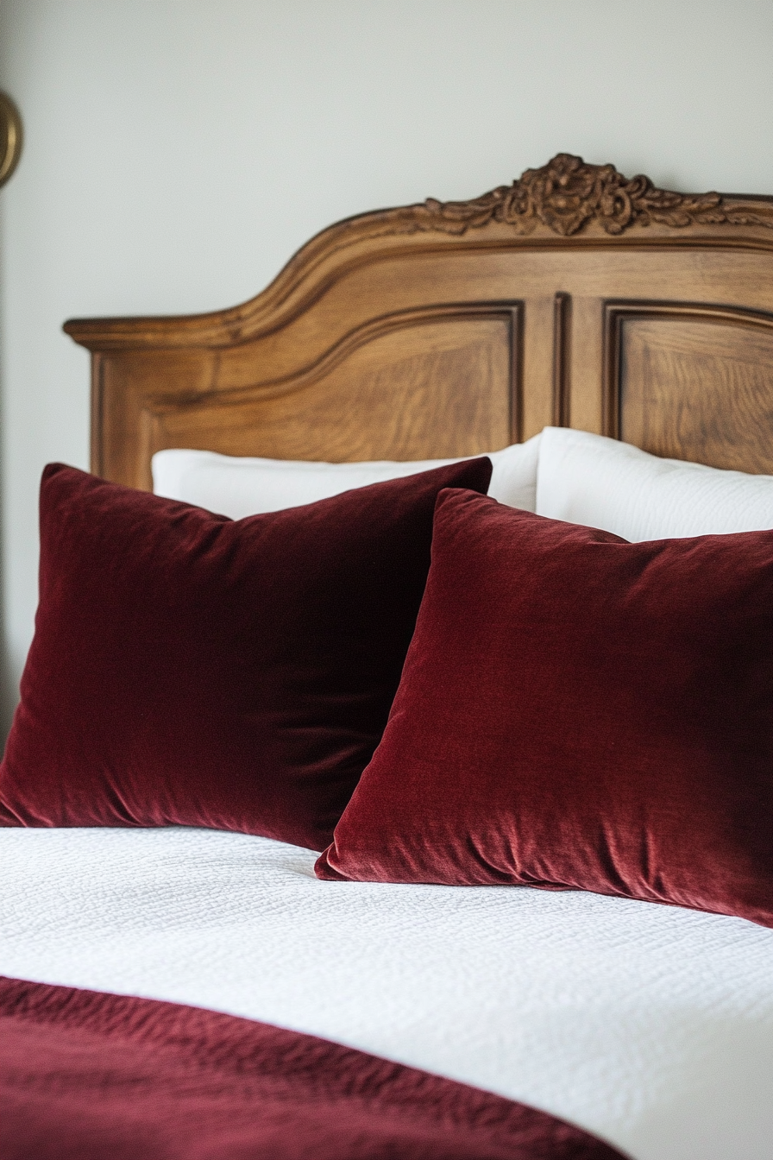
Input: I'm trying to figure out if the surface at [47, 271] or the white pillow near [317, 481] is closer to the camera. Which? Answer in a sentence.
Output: Between the surface at [47, 271] and the white pillow near [317, 481], the one that comes first in depth is the white pillow near [317, 481].
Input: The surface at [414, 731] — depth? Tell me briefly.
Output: The scene depth at the surface at [414, 731] is 2.22 metres.
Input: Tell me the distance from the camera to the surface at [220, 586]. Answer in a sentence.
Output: The photo places the surface at [220, 586] at a depth of 2.45 metres.
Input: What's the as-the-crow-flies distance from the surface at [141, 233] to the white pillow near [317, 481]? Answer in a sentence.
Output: The segment joining the surface at [141, 233] and the white pillow near [317, 481] has a length of 0.78 metres.
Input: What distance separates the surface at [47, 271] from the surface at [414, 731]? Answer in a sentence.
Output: Between the surface at [47, 271] and the surface at [414, 731], the distance is 1.61 metres.
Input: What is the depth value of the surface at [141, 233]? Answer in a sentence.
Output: The range from the camera to the surface at [141, 233] is 3.33 metres.
